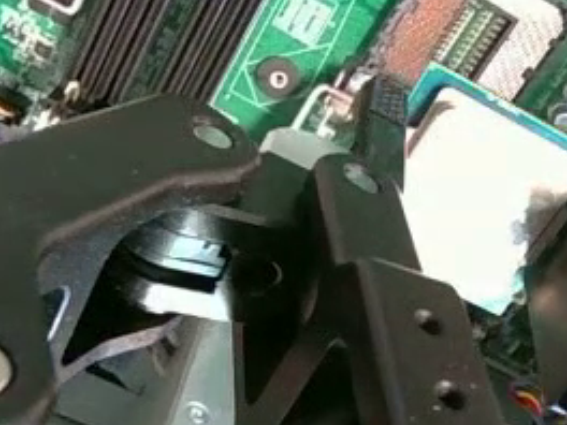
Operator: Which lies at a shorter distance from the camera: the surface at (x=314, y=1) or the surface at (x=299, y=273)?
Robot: The surface at (x=299, y=273).
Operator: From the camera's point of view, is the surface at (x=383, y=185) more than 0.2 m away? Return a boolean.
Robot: False
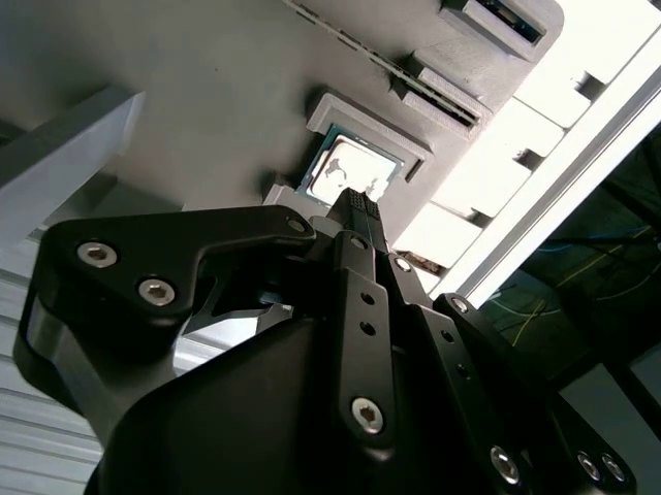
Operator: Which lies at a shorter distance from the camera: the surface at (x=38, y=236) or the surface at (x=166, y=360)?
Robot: The surface at (x=166, y=360).
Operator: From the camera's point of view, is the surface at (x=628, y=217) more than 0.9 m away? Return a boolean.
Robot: True
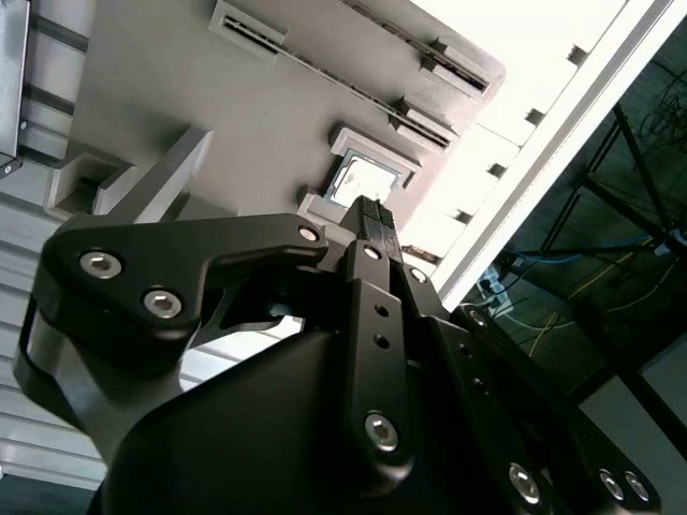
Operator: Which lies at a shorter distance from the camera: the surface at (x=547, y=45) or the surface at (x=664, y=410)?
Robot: The surface at (x=547, y=45).
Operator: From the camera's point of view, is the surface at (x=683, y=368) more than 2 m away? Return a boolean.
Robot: False
